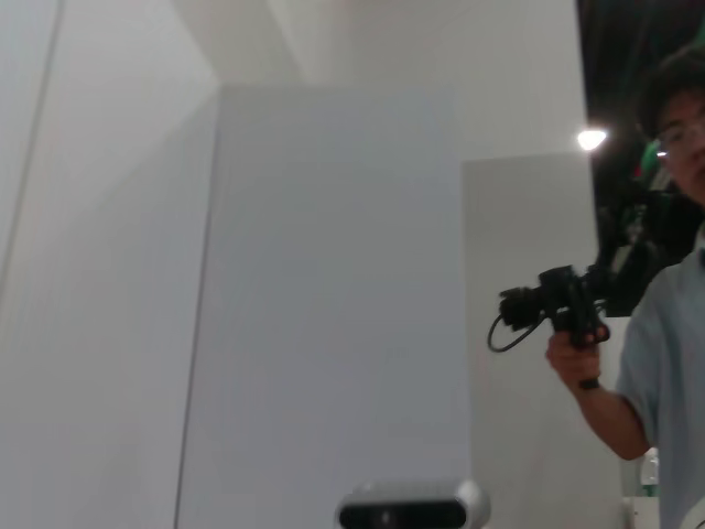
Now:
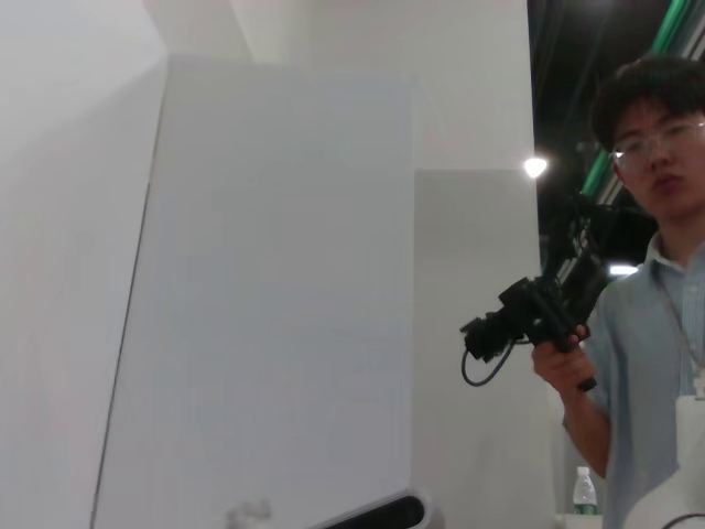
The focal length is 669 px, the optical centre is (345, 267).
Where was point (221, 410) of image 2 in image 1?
[290, 421]
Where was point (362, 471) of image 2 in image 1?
[426, 474]
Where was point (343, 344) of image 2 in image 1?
[400, 353]
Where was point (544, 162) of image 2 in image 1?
[601, 133]
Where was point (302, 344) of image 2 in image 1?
[361, 355]
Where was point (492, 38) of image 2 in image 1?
[537, 20]
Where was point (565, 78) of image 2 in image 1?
[618, 46]
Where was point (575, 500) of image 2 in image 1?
[643, 482]
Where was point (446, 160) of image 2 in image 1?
[496, 149]
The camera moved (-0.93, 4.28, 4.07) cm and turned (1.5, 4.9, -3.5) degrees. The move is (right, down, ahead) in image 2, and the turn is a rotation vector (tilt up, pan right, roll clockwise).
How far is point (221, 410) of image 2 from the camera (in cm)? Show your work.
In image 1: (290, 421)
Lens distortion: small
Without the rotation = (290, 421) rotated by (-1.5, -4.9, 3.5) degrees = (221, 436)
Parallax in y = 436 − 410 = 26 px
Pixels from centre = 436 − 267 = 169 px
Depth = (focal length × move down − pixels from centre × move ahead) ÷ parallax = (669 × 4.28 − 169 × 4.07) ÷ 26 = (2863.32 − 687.83) ÷ 26 = 2175.49 ÷ 26 = 83.7 cm
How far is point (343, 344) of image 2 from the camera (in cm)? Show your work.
In image 1: (400, 353)
Lens distortion: small
Without the rotation = (400, 353) rotated by (-1.5, -4.9, 3.5) degrees = (337, 372)
Parallax in y = 372 − 344 = 28 px
Pixels from centre = 372 − 267 = 105 px
Depth = (focal length × move down − pixels from centre × move ahead) ÷ parallax = (669 × 4.28 − 105 × 4.07) ÷ 28 = (2863.32 − 427.35) ÷ 28 = 2435.97 ÷ 28 = 87.0 cm
